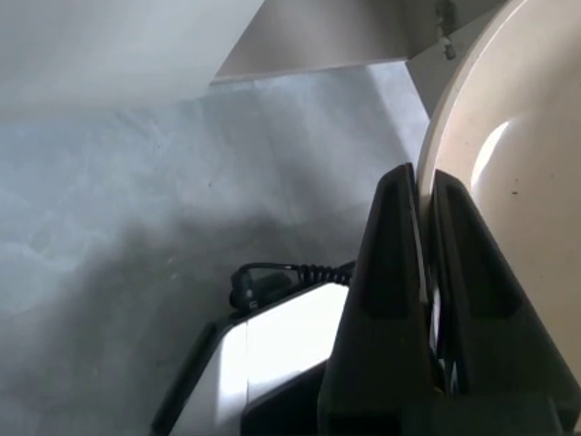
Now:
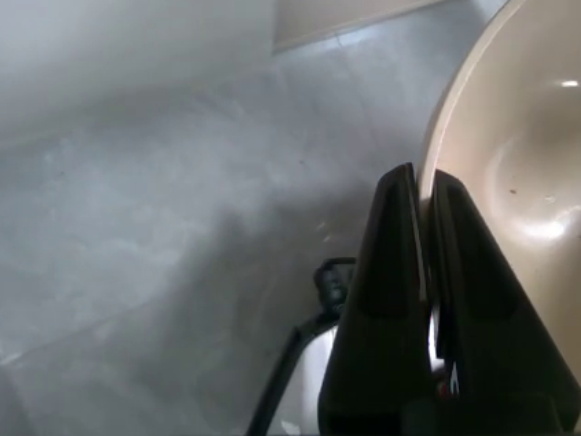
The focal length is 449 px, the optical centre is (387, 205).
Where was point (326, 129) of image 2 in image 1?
[235, 158]
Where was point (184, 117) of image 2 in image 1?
[99, 130]
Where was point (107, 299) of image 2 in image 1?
out of view
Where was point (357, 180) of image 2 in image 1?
[260, 205]
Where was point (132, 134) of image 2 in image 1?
[41, 139]
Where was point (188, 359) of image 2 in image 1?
[73, 370]
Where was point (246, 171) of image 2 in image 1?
[156, 187]
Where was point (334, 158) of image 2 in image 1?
[240, 184]
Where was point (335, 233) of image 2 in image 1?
[236, 251]
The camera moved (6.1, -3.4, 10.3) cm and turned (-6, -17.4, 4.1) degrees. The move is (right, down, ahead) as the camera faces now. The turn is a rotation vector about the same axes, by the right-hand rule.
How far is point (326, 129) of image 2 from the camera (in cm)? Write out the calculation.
Match in image 1: (235, 158)
Lens distortion: small
Without the rotation = (235, 158) rotated by (6, 17.4, -4.1) degrees = (371, 119)
Disparity in x = 371 - 326 = 45 px
Pixels from centre = 371 - 387 = -16 px
Depth = (focal length × move right - pixels from centre × move ahead) / disparity = (449 × 6.1 - (-16) × 10.3) / 45 = (2738.9 - (-164.8)) / 45 = 2903.7 / 45 = 64.5 cm
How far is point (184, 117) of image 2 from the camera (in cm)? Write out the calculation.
Match in image 1: (99, 130)
Lens distortion: small
Without the rotation = (99, 130) rotated by (6, 17.4, -4.1) degrees = (255, 108)
Disparity in x = 255 - 184 = 71 px
Pixels from centre = 255 - 387 = -132 px
Depth = (focal length × move right - pixels from centre × move ahead) / disparity = (449 × 6.1 - (-132) × 10.3) / 71 = (2738.9 - (-1359.6)) / 71 = 4098.5 / 71 = 57.7 cm
